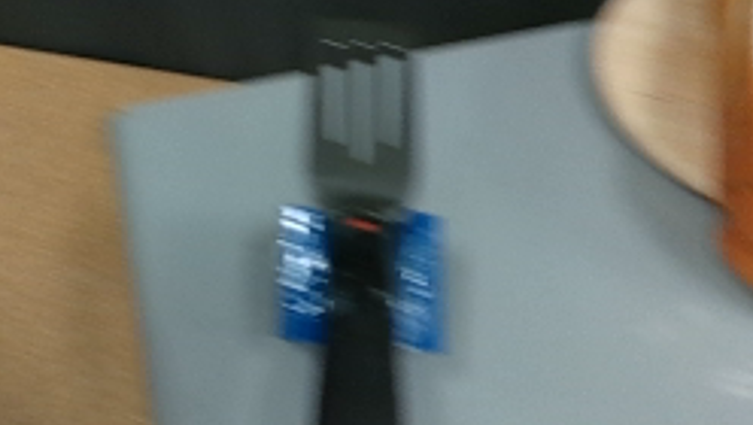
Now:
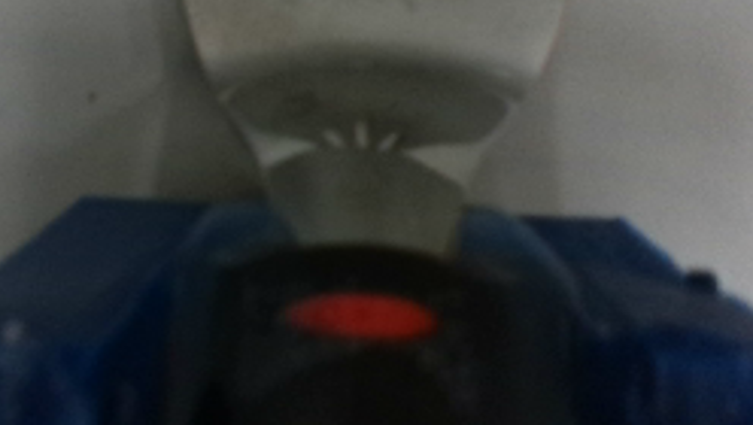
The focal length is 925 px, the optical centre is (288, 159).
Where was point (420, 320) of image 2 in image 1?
[371, 225]
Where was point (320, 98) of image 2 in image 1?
[349, 204]
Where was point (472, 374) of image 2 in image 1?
[380, 232]
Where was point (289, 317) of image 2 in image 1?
[345, 225]
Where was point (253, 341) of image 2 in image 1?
[337, 228]
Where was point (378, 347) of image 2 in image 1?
[362, 227]
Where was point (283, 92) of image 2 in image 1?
[339, 203]
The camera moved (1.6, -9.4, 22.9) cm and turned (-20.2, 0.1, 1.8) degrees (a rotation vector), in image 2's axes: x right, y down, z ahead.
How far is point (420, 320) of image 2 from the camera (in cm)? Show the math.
In image 1: (371, 225)
Lens distortion: small
With the camera's turn undone = (371, 225) rotated by (20.2, -0.1, -1.8) degrees = (369, -111)
Disparity in y = -111 - 320 = -431 px
Pixels from centre = -111 - 159 = -270 px
Depth = (focal length * move down - pixels from centre * move ahead) / disparity = (925 * (-9.4) - (-270) * 22.9) / (-431) = (-8695 - (-6183)) / (-431) = -2512 / (-431) = 5.8 cm
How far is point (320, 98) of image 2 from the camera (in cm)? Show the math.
In image 1: (349, 204)
Lens distortion: small
With the camera's turn undone = (349, 204) rotated by (20.2, -0.1, -1.8) degrees = (346, -133)
Disparity in y = -133 - 98 = -231 px
Pixels from centre = -133 - 159 = -292 px
Depth = (focal length * move down - pixels from centre * move ahead) / disparity = (925 * (-9.4) - (-292) * 22.9) / (-231) = (-8695 - (-6686.8)) / (-231) = -2008.2 / (-231) = 8.7 cm
